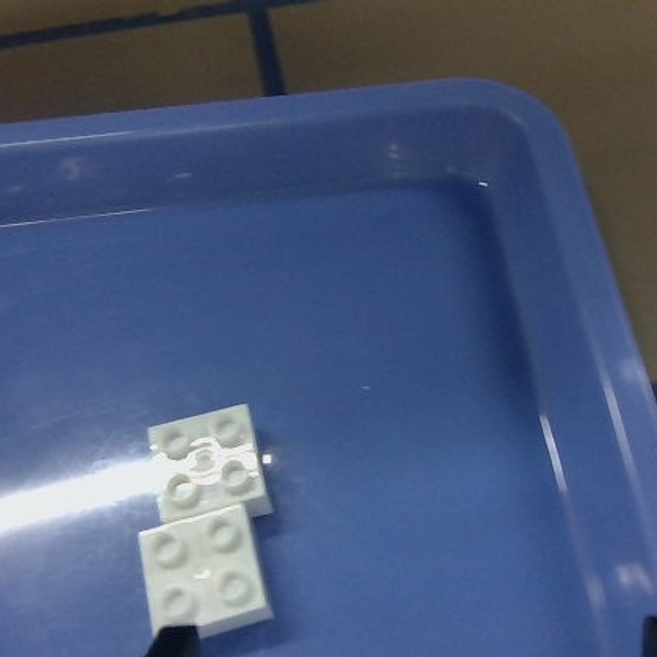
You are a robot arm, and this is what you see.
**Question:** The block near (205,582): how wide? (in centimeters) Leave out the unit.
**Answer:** 3.2

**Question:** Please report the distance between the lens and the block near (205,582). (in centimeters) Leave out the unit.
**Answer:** 21.0

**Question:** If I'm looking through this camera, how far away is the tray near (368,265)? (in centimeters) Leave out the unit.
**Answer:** 28.2

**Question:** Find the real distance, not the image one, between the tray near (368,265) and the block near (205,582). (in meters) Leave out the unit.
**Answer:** 0.134

